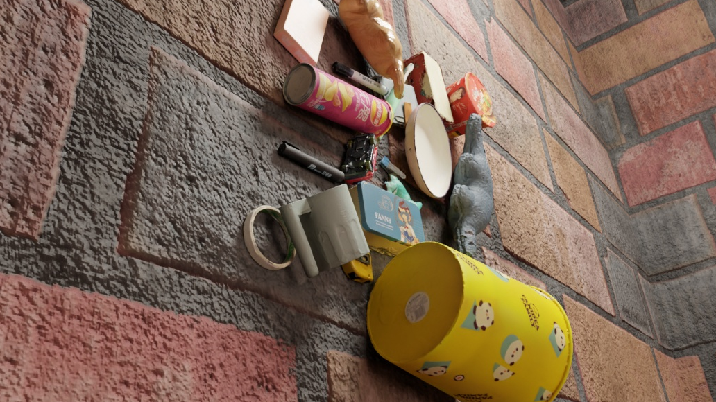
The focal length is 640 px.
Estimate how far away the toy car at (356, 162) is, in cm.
106.3
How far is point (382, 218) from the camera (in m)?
1.00
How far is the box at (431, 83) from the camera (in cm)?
139.2
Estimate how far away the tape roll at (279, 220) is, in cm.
83.4
